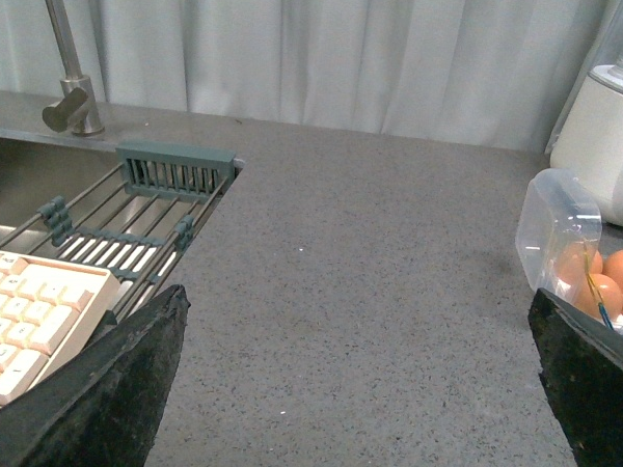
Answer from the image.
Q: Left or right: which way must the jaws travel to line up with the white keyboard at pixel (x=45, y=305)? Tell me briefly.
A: Hmm, left.
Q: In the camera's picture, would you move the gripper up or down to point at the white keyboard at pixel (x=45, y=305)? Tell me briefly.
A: Down, in its own frame.
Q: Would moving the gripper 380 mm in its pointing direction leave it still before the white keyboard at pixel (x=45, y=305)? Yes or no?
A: No
